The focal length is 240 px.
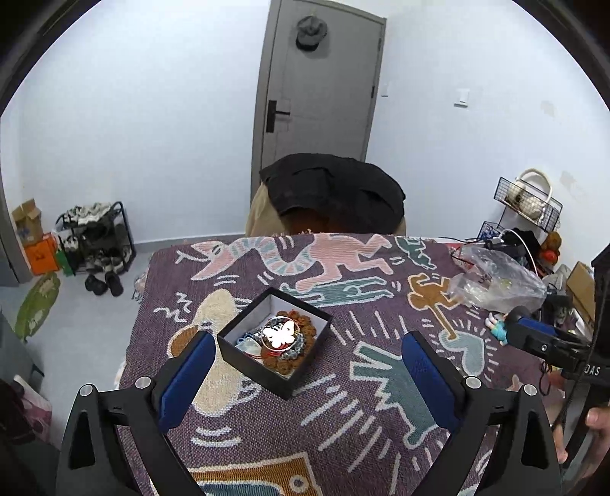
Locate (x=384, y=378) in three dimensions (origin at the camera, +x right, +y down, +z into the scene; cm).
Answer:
(11.0, 16.1, 29.4)

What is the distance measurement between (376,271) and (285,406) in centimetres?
34.9

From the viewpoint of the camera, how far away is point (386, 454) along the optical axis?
0.654 feet

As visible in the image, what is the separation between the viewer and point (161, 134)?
116.7cm

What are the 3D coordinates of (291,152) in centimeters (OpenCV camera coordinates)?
(-11.0, -80.8, 155.0)

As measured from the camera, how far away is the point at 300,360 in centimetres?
26.8

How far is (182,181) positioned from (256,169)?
1.791 feet

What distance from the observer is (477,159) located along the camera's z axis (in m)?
0.797

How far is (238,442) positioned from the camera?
0.202 m

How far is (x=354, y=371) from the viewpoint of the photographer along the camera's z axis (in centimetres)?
30.2

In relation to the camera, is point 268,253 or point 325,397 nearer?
point 325,397

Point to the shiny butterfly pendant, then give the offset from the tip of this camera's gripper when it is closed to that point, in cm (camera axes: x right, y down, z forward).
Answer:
[279, 333], offset (-3.6, 5.4, 16.6)

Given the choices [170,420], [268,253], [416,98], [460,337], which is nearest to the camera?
[170,420]

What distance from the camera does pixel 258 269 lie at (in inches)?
18.25

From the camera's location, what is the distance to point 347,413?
0.250 metres

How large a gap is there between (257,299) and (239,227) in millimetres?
1597

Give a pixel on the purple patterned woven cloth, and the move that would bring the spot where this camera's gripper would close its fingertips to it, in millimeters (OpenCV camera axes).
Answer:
(366,401), offset (78, 143, 133)

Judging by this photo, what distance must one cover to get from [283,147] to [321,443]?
5.471ft

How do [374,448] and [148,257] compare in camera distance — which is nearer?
[374,448]
